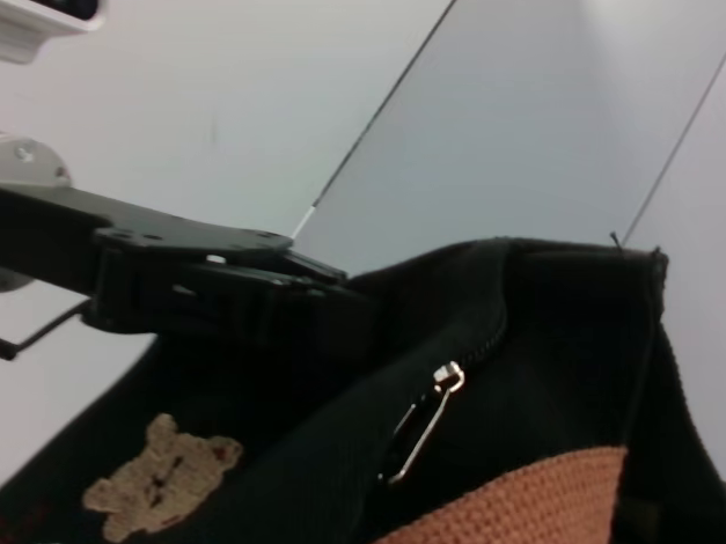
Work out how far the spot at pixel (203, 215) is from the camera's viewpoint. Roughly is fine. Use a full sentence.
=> From where the picture was taken, the spot at pixel (203, 215) is about 0.83m away.
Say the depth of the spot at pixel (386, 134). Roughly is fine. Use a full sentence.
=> Looking through the camera, the spot at pixel (386, 134) is about 0.95m away.
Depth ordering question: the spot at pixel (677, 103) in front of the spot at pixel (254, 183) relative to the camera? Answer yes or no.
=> Yes
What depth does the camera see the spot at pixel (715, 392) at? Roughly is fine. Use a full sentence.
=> From where the picture was taken, the spot at pixel (715, 392) is about 0.56m away.
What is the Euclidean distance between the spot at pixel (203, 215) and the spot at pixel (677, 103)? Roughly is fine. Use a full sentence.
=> The direct distance between the spot at pixel (203, 215) and the spot at pixel (677, 103) works out to 0.54m.
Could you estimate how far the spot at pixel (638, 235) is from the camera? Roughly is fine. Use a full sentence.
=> The range from the camera to the spot at pixel (638, 235) is 0.67m.
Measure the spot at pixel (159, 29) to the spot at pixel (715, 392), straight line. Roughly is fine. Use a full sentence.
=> The Euclidean distance from the spot at pixel (159, 29) to the spot at pixel (715, 392) measures 0.63m.
